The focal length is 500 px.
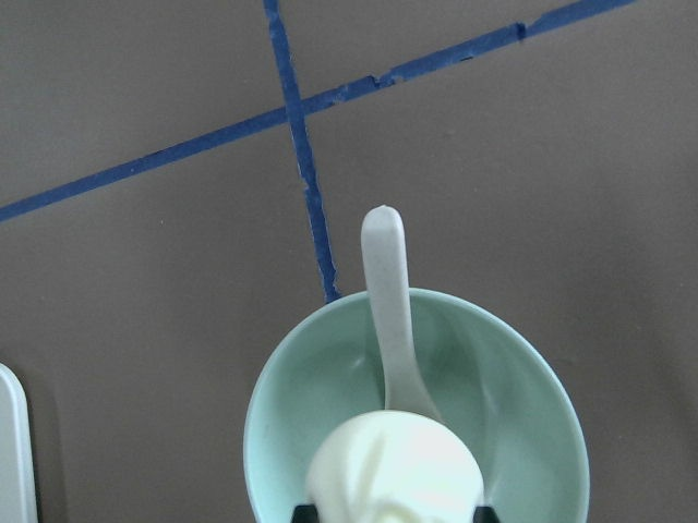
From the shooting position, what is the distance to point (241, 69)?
0.30m

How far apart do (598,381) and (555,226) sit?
7.5 cm

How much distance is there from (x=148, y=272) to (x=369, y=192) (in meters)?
0.15

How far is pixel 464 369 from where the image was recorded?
0.24 m

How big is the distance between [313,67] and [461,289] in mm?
152

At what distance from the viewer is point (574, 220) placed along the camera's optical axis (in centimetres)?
24.2

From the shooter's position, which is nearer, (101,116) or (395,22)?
(395,22)

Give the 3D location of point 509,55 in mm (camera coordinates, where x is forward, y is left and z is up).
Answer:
(258, -82, 105)

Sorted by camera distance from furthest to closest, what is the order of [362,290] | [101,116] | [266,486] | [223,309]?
[101,116] > [223,309] > [362,290] > [266,486]

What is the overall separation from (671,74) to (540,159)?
0.227ft

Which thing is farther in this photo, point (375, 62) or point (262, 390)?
point (375, 62)

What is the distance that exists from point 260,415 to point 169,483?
0.10 meters

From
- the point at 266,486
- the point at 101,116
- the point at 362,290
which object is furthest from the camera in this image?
the point at 101,116

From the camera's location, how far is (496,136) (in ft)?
0.84

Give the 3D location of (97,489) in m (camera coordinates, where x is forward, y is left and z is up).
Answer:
(0.305, 0.153, -0.140)

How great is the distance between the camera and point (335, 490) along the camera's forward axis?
0.497 ft

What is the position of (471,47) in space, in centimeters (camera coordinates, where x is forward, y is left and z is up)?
(26.4, -6.4, 11.1)

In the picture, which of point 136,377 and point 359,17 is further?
point 136,377

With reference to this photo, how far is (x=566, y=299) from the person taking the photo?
240mm

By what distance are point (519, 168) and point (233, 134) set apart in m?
0.16

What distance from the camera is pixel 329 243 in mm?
277

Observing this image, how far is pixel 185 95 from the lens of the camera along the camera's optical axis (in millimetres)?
313

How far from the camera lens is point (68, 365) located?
0.32 m
